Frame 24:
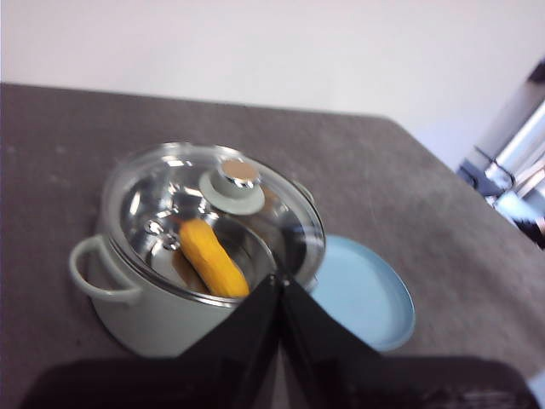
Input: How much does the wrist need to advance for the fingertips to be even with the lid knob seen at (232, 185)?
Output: 0.237 metres
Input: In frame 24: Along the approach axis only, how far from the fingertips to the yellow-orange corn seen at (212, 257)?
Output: 0.259 metres
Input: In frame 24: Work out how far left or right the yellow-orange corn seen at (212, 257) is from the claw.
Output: left by 0.072 metres
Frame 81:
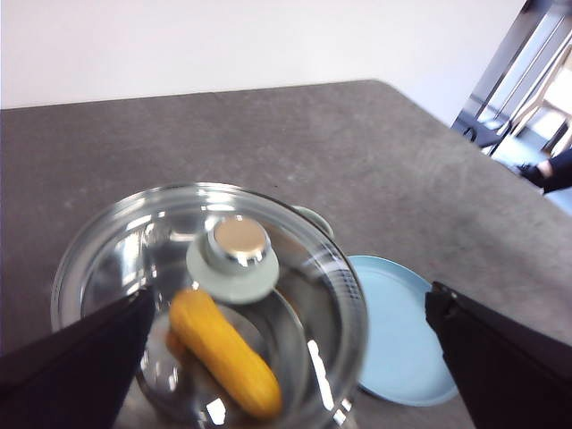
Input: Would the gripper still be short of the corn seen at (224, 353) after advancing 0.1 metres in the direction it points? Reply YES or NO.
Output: YES
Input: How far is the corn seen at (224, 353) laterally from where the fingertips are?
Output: left by 0.056 metres
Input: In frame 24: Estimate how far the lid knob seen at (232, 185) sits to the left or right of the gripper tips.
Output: left by 0.044 metres
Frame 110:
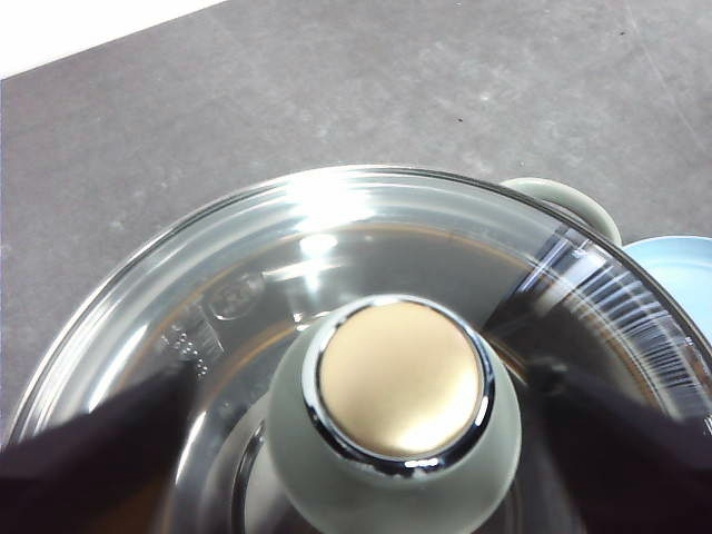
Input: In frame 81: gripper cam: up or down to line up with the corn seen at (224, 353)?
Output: down
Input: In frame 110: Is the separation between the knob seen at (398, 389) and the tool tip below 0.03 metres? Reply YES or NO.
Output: YES
